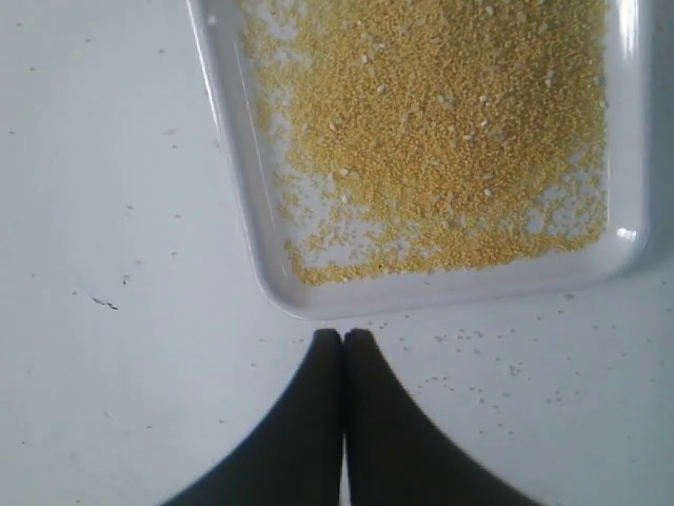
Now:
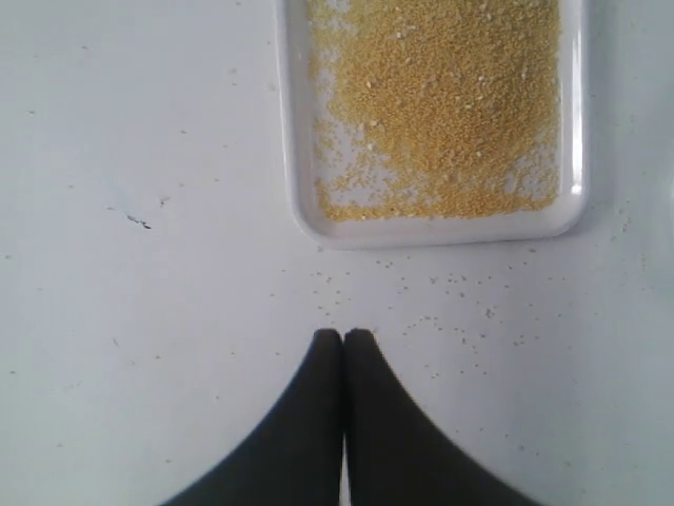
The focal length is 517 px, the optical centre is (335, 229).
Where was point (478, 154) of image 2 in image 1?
[487, 192]
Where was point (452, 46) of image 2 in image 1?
[438, 62]
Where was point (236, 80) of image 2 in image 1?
[176, 141]
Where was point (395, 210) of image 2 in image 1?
[383, 267]
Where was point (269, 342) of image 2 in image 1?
[259, 409]
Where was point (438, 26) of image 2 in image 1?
[417, 38]
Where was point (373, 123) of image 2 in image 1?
[344, 171]
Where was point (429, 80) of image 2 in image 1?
[411, 110]
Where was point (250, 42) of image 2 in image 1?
[184, 94]
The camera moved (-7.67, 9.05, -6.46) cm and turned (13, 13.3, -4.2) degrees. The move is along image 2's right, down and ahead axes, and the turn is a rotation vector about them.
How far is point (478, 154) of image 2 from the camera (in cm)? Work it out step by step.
In image 1: (487, 192)
Lens distortion: small
Without the rotation = (487, 192) rotated by (-13, -13.3, 4.2) degrees = (361, 316)
Parallax in y = 316 − 154 = 162 px
Pixels from centre = 316 − 229 = 87 px
Depth = (focal length × move down − pixels from centre × move ahead) / parallax = (517 × 9.05 − 87 × (-6.46)) / 162 = (4678.85 − (-562.02)) / 162 = 5240.87 / 162 = 32.4 cm
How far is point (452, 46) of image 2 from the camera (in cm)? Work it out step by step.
In image 1: (438, 62)
Lens distortion: small
Without the rotation = (438, 62) rotated by (-13, -13.3, 4.2) degrees = (321, 190)
Parallax in y = 190 − 46 = 144 px
Pixels from centre = 190 − 229 = -39 px
Depth = (focal length × move down − pixels from centre × move ahead) / parallax = (517 × 9.05 − (-39) × (-6.46)) / 144 = (4678.85 − 251.94) / 144 = 4426.91 / 144 = 30.7 cm
